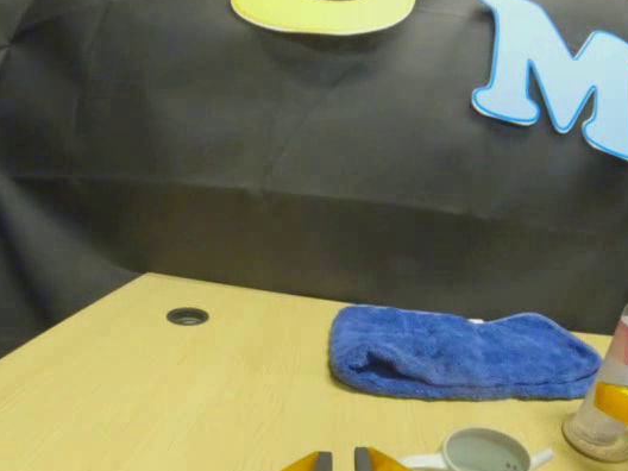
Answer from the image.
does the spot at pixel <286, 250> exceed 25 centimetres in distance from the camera Yes.
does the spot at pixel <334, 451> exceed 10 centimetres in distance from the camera Yes.
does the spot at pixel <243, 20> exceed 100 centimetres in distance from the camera No.
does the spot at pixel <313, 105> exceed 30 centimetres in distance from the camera Yes.
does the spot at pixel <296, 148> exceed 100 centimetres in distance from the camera No.
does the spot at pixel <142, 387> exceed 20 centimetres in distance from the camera Yes.
